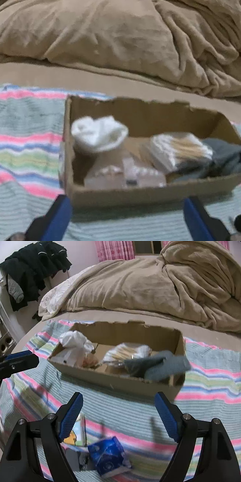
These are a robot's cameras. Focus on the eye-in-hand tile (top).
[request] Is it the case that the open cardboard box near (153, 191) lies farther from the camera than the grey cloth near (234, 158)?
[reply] no
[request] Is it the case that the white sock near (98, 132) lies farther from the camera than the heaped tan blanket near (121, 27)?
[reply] no
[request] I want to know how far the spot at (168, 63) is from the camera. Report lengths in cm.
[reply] 48 cm
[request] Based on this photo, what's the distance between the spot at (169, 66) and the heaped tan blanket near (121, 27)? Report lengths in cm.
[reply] 16 cm
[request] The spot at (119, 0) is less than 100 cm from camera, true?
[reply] yes
